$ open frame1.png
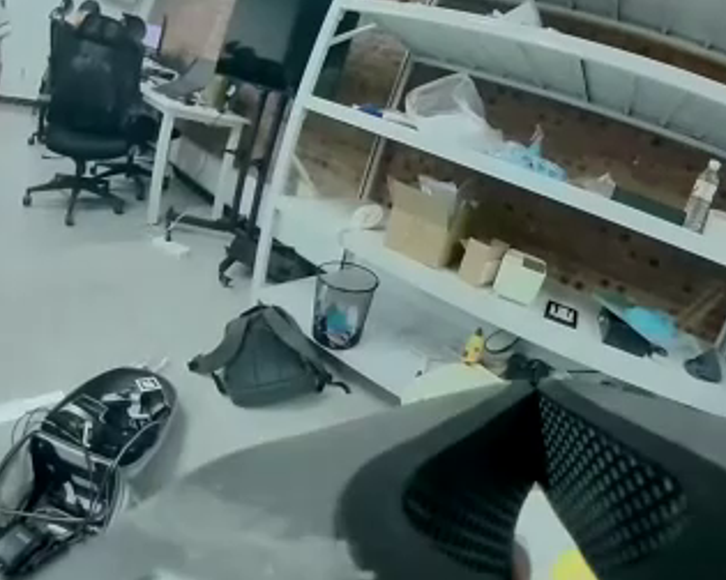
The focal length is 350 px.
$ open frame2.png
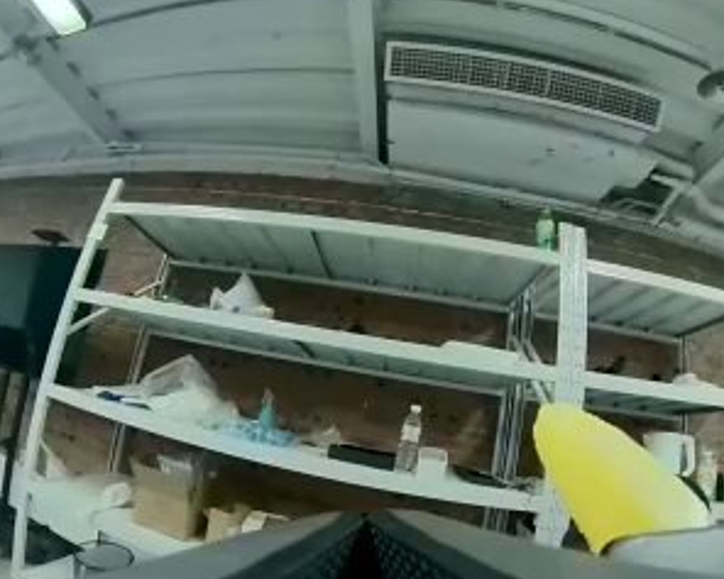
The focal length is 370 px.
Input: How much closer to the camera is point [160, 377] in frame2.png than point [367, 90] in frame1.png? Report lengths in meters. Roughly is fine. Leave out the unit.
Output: 0.6
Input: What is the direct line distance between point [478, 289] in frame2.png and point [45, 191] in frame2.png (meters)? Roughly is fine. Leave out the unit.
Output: 3.2
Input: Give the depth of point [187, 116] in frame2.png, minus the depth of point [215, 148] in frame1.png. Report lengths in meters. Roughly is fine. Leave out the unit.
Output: -0.5
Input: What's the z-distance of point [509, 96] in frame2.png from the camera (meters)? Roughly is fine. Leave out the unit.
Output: 1.4
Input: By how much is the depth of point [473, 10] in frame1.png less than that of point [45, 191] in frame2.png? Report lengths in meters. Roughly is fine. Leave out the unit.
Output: 1.0
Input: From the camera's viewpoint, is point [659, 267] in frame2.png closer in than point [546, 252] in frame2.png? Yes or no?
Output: no
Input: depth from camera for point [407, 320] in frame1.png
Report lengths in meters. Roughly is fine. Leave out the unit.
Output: 1.6
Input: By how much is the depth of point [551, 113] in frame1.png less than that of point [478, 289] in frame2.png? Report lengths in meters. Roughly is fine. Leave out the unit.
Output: 0.4
